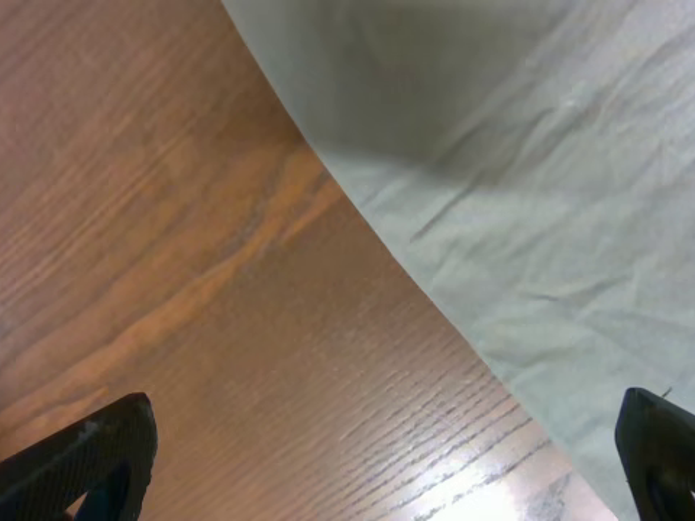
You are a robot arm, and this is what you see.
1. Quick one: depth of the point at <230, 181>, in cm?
26.5 cm, roughly.
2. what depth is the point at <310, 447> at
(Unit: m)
It's 0.256 m away.
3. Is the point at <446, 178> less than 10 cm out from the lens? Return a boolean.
False
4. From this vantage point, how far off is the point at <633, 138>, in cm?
Approximately 19.5 cm.
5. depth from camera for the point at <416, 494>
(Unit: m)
Around 0.242 m.
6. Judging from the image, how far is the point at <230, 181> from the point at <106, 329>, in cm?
Roughly 11.7 cm in a straight line.
